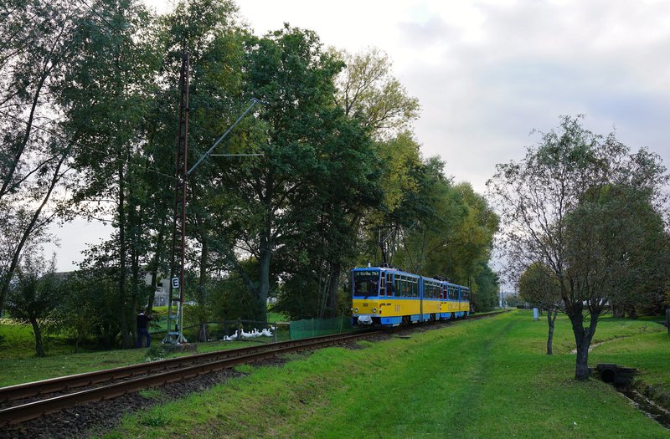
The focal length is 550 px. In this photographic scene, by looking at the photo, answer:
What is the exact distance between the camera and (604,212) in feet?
53.3

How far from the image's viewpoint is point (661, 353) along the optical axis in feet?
83.8

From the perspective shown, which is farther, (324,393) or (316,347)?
(316,347)

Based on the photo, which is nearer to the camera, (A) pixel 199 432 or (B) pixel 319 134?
(A) pixel 199 432

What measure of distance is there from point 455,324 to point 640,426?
108 ft

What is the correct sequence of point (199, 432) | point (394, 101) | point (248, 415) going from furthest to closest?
point (394, 101) → point (248, 415) → point (199, 432)

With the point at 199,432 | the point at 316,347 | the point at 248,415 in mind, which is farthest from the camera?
the point at 316,347

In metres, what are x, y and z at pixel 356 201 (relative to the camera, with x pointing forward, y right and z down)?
(35.75, 1.38, -1.14)

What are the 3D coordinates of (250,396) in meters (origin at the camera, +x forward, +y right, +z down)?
(12.03, -1.83, 3.87)

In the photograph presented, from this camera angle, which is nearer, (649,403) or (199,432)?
(199,432)

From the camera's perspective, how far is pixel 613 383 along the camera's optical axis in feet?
62.9

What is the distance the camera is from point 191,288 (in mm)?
26922

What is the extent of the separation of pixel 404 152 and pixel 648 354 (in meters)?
18.3

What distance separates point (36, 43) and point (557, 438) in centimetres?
2152

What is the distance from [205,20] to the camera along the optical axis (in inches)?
1082

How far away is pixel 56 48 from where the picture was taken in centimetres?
2125

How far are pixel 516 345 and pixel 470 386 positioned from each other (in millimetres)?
15216

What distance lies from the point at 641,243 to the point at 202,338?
66.4 feet

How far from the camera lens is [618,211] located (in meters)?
16.3

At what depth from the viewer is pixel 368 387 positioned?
1546cm

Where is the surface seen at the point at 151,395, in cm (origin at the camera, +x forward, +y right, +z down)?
(1089, -363, 347)

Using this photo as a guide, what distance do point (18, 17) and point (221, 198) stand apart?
11.7 metres

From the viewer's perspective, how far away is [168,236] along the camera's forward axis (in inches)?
1054
